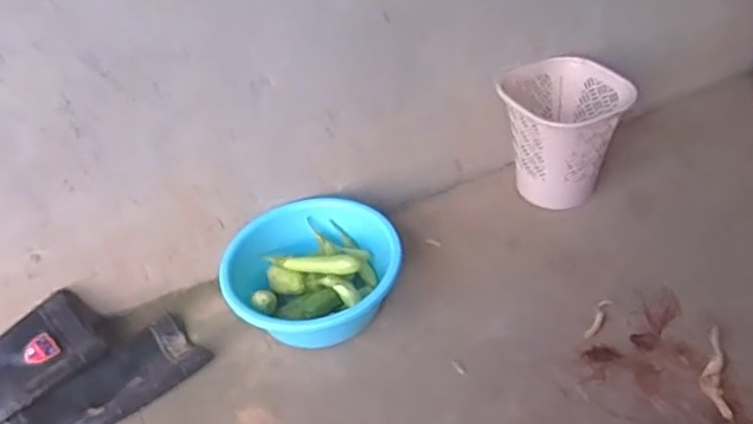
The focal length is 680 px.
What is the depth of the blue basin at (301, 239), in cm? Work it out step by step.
Endpoints: (218, 272), (399, 272)
Real size ≈ 37.2 cm
Size in the image = 399 - 218 = 181 px
Distance = focal length · real size / size in the image = 680 · 37.2 / 181 = 139.8 cm
